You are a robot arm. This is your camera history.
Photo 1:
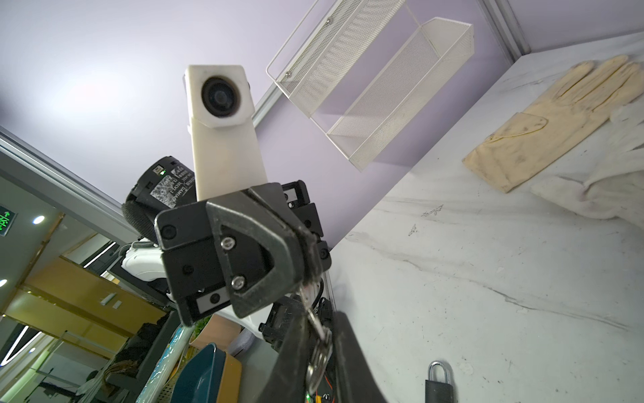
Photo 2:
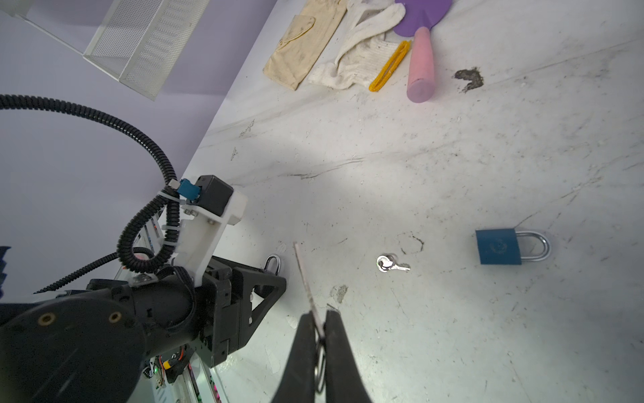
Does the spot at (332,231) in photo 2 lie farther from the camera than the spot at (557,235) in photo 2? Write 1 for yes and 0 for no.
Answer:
1
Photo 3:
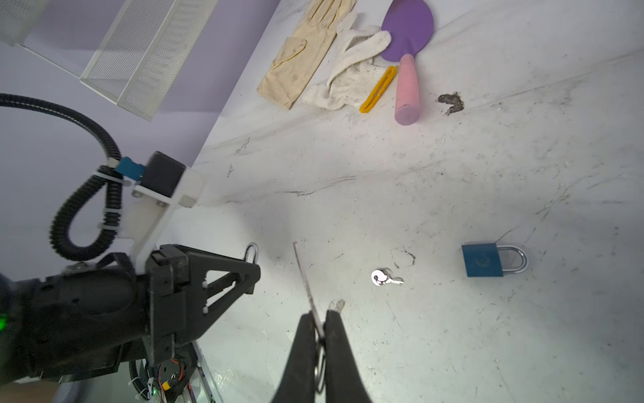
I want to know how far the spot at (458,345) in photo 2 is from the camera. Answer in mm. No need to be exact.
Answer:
171
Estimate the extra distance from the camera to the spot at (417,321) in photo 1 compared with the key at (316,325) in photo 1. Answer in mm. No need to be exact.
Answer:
276
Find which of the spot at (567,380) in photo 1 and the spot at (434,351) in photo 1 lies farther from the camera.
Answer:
spot at (434,351) in photo 1
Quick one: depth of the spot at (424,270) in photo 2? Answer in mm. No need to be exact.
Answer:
200
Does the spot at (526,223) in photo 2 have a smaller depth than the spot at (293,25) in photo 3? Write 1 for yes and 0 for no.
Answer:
1
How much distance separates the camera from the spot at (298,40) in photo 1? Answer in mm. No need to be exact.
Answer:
525
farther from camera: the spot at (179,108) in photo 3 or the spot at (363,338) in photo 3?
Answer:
spot at (179,108) in photo 3
